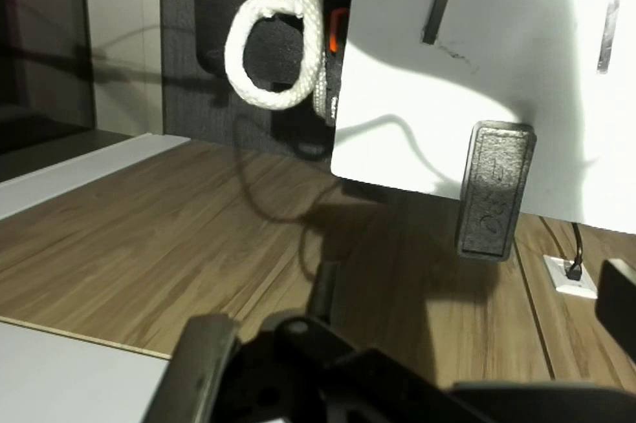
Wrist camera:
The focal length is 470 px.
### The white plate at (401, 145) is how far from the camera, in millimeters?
Depth: 442 millimeters.

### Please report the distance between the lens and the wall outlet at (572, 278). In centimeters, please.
93.3 centimeters.

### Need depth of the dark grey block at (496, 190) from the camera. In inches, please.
I'd estimate 16.4 inches.

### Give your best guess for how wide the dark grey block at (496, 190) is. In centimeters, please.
It measures about 5.3 centimeters.

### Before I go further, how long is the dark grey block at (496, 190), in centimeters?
12.6 centimeters or so.

